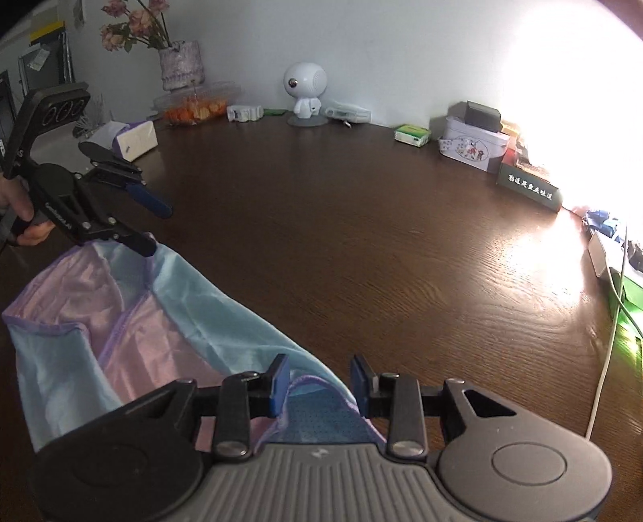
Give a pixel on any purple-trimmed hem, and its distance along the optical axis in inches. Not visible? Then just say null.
column 305, row 382, 6.6 inches

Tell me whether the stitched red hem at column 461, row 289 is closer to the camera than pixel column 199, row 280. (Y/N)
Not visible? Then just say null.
null

